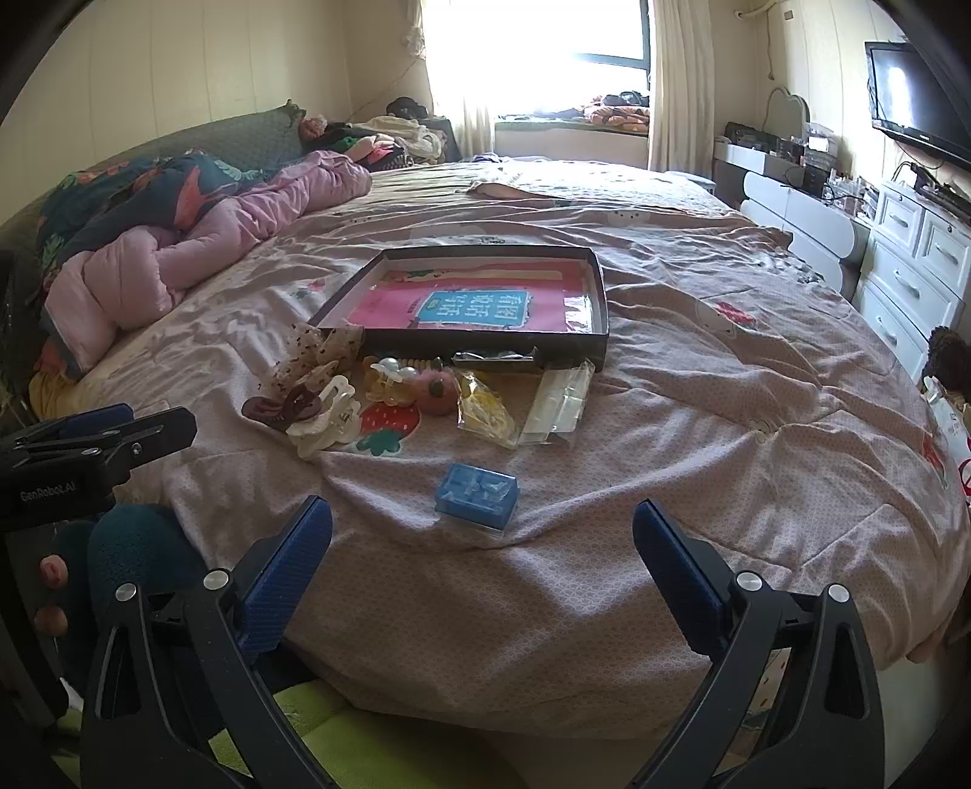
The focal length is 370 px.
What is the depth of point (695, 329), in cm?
35.2
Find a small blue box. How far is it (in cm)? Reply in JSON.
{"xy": [473, 494], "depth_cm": 20.5}
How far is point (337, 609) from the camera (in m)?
0.185
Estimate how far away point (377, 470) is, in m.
0.242
